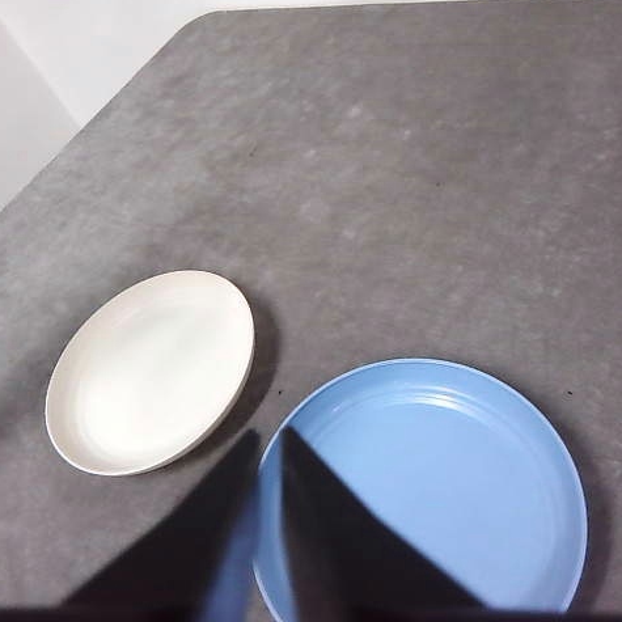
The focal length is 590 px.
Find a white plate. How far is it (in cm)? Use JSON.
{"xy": [155, 371], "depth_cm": 52.3}
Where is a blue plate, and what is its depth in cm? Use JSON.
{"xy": [455, 479], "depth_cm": 37.2}
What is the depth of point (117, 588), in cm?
7.0
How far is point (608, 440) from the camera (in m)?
0.358
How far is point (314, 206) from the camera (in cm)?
58.1
